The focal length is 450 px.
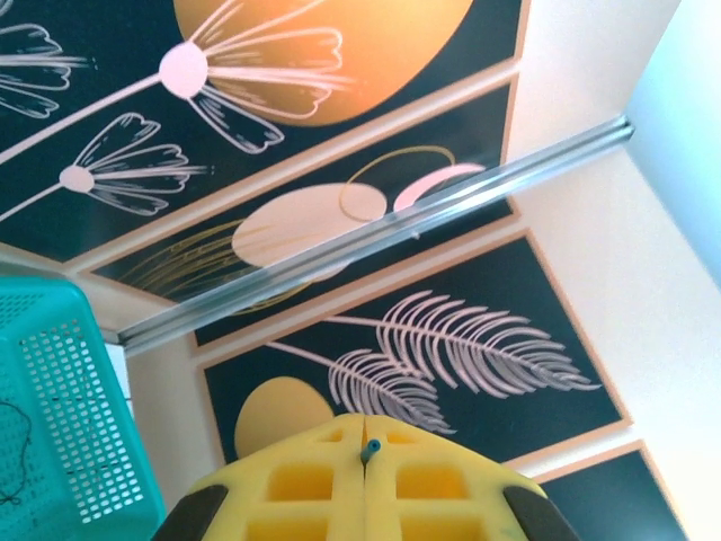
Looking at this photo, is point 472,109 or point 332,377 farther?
point 332,377

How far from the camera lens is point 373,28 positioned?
0.402 meters

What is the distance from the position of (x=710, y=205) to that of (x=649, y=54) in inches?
8.75

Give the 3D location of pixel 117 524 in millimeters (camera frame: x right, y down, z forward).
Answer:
(-306, 319, 560)

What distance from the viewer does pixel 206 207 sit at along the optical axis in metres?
0.569

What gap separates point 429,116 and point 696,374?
1.712 ft

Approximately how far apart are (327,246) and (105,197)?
371 mm

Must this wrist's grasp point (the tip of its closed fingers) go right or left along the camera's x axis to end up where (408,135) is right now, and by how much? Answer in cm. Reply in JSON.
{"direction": "right", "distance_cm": 6.3}

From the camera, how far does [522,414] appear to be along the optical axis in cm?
66.5

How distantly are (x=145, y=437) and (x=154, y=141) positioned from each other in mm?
560

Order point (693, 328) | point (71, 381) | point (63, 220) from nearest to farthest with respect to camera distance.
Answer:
1. point (63, 220)
2. point (71, 381)
3. point (693, 328)

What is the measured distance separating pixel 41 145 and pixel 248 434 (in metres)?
0.539

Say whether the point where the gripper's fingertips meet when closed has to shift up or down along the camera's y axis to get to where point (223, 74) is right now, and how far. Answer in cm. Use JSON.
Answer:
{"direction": "up", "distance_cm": 21.0}

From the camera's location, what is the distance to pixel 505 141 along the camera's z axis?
666mm

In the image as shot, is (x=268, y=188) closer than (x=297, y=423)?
Yes

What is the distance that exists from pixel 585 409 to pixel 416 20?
566 millimetres

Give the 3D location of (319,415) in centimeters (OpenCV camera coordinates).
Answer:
(-6.5, 23.6, 73.8)

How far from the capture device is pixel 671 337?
25.37 inches

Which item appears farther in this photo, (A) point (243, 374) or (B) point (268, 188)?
(A) point (243, 374)

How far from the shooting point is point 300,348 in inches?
30.54

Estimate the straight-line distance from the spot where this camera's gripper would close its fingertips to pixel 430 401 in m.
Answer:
0.641

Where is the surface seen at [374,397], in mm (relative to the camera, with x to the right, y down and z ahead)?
(26, 202, 724)

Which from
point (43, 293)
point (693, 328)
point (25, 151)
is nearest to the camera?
point (25, 151)

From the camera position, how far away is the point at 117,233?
553 mm

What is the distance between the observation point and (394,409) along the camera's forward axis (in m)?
0.712

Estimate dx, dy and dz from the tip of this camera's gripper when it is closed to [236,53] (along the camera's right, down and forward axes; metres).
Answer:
(-0.106, -0.221, 0.284)

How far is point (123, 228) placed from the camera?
548mm
